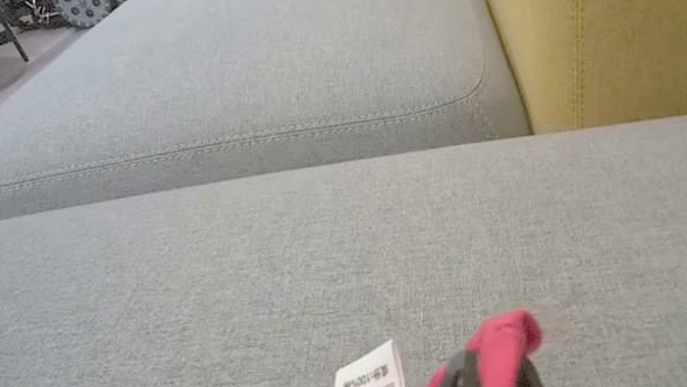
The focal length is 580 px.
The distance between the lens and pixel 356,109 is 21.1 inches.
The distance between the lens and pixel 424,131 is 20.5 inches.
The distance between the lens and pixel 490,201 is 11.0 inches.
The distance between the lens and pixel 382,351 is 7.9 inches.
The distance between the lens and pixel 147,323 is 9.9 inches.
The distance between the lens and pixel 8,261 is 13.3 inches.
